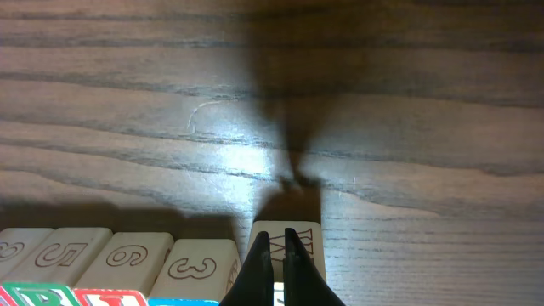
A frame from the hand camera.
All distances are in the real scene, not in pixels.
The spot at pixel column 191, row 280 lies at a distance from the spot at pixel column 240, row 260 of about 28 mm.
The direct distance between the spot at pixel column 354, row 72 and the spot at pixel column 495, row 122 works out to 50 mm.
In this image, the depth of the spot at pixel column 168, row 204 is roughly 121 mm.
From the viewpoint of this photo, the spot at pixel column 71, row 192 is 123 mm away.
